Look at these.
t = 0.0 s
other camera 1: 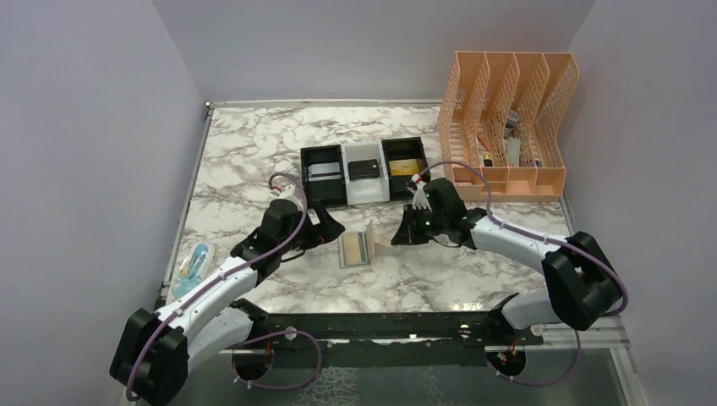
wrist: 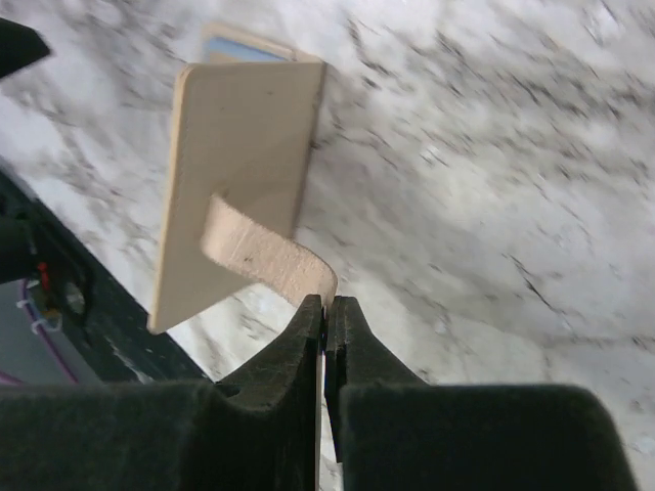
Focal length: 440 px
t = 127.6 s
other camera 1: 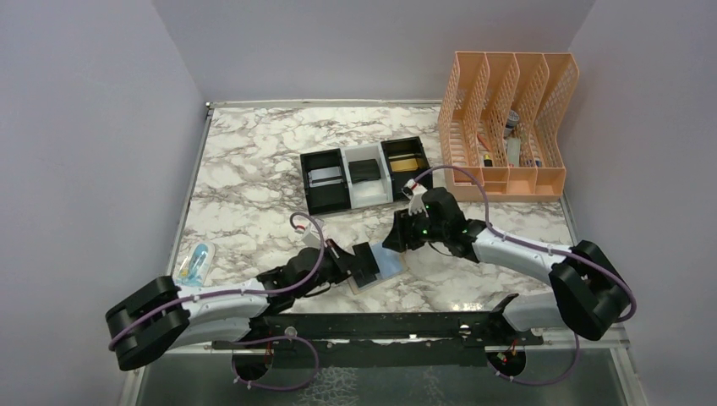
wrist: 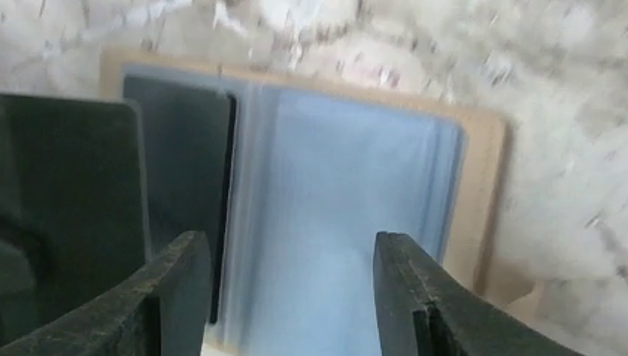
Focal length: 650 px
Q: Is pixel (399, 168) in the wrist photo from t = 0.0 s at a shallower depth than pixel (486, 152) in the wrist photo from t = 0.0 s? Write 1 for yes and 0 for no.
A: 0
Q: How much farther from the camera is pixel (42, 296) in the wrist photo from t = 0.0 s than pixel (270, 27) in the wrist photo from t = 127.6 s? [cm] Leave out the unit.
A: 23.7
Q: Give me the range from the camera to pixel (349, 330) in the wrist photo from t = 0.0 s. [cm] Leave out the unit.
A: 10.6
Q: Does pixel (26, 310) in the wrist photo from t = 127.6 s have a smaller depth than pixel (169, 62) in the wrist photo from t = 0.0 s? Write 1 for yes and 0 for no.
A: 1
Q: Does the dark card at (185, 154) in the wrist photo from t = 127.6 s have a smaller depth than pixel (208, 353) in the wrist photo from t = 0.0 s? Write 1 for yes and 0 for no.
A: 1
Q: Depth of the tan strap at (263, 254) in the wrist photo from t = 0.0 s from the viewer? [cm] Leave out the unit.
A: 15.5
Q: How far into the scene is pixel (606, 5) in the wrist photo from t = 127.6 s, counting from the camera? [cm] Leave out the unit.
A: 16.2
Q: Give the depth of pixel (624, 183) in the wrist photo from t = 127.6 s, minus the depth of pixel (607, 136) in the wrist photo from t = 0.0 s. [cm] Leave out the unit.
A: 3.0
